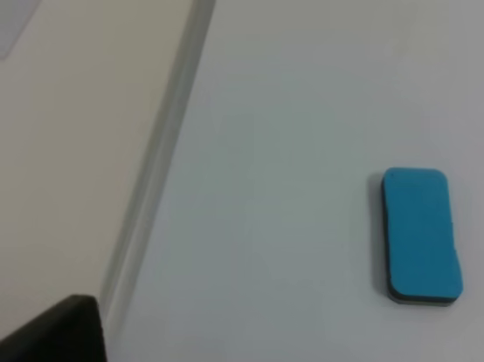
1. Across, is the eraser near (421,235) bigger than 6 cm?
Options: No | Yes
No
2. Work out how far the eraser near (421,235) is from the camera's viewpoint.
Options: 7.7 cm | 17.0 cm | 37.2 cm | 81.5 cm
37.2 cm
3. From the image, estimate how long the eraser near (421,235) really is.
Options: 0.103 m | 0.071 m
0.103 m
